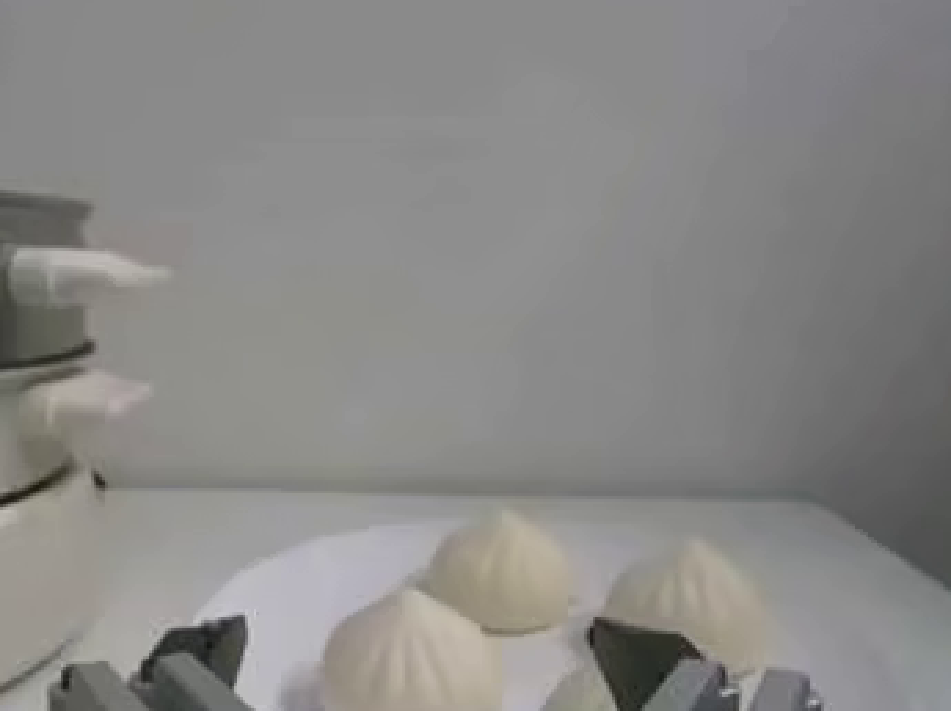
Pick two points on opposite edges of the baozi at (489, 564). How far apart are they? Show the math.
Actual span ≈ 7.3 cm
Endpoints: (447, 537), (568, 614)
Apparent span = √((568 − 447)² + (614 − 537)²) = 143 px
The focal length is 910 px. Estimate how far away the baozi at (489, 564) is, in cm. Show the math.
Depth = focal length × actual span / apparent span = 910 × 7.3 / 143 = 46.5 cm
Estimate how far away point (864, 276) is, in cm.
69.2
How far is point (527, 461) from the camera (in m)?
0.721
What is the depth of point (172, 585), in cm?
51.9
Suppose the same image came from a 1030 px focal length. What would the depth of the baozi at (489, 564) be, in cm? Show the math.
Depth = focal length × actual span / apparent span = 1030 × 7.3 / 143 = 52.6 cm
